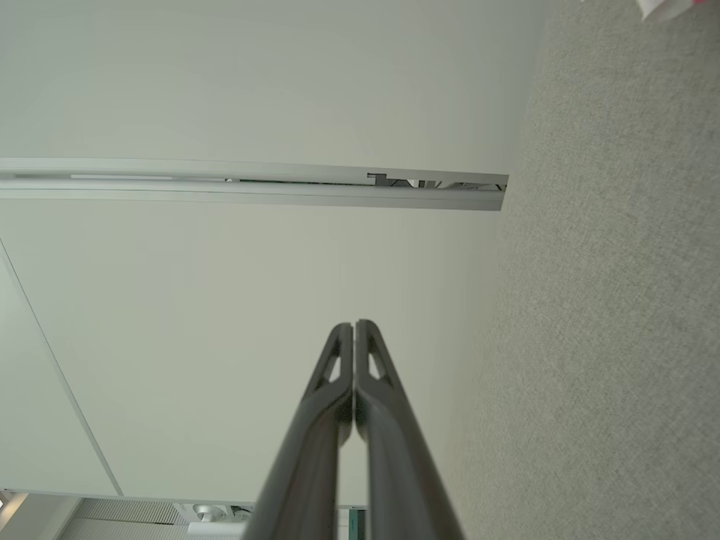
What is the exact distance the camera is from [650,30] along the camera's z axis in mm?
184

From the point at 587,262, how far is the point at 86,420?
3.500ft

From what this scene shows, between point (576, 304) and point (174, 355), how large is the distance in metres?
0.753

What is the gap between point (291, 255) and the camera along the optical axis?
66.3cm

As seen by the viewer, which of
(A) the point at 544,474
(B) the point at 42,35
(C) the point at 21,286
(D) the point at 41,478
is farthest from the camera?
(D) the point at 41,478

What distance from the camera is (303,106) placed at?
0.559m

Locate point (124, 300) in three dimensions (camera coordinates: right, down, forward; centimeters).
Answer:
(-44.7, 5.8, 68.4)

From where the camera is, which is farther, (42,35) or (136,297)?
(136,297)

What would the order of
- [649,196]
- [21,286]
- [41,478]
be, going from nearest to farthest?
[649,196], [21,286], [41,478]

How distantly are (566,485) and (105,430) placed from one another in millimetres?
1013

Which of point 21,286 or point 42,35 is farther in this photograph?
point 21,286

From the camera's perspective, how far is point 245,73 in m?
0.532

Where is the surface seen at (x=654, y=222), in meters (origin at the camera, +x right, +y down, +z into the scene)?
(0.141, -0.023, 0.178)

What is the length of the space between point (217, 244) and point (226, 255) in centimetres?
2.4

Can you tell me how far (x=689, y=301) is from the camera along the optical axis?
157 millimetres

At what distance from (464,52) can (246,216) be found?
0.420m

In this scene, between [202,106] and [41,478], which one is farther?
[41,478]

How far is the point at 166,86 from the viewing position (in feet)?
1.745

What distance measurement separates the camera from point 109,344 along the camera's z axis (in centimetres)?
73.4

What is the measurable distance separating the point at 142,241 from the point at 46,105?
244 mm

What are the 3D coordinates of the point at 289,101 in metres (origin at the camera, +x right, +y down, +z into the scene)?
(-0.106, -0.255, 0.555)

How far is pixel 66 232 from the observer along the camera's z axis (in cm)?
61.3

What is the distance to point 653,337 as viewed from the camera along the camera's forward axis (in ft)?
0.577
